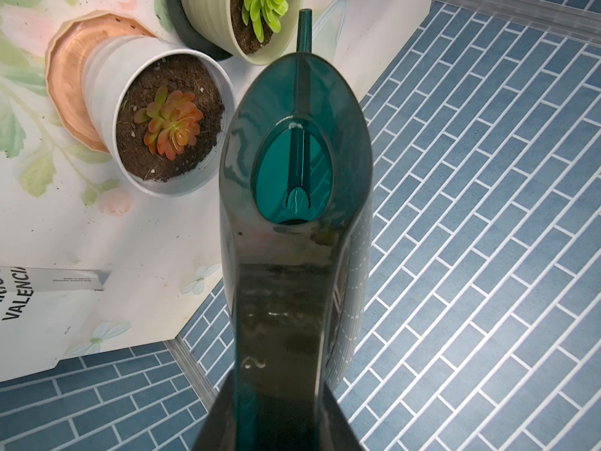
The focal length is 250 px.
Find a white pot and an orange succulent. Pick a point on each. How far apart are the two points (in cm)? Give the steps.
White pot: at (122, 55), depth ~ 20.4 cm
Orange succulent: at (172, 115), depth ~ 23.6 cm
Difference across the image ~ 4.2 cm
Depth difference = 23.6 - 20.4 = 3.2 cm
Distance = sqrt(difference across the image**2 + depth difference**2) = sqrt(4.2**2 + 3.2**2) = 5.3 cm
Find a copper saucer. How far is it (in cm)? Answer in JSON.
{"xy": [87, 30], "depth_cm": 24.3}
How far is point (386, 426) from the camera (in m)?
0.55
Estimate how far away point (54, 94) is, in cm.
25.3
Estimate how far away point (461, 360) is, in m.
0.53
